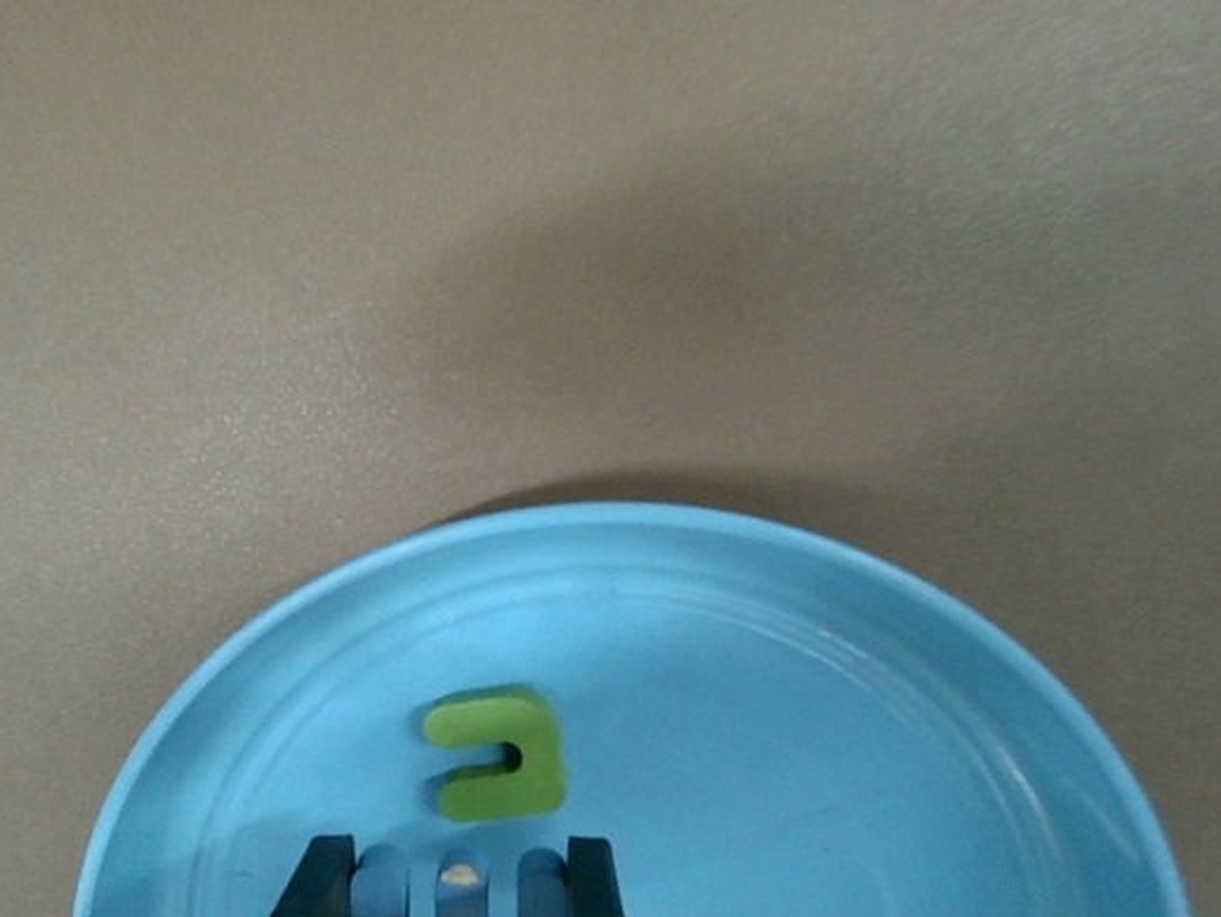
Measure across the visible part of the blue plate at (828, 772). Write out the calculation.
Physical span ≈ 16.9 cm
Edges: (163, 709), (1172, 864)
Apparent span = sqrt((1172 - 163)^2 + (864 - 709)^2) = 1021 px
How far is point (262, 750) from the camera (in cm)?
17.6
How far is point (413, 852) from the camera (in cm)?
18.3
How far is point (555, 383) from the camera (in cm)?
16.7
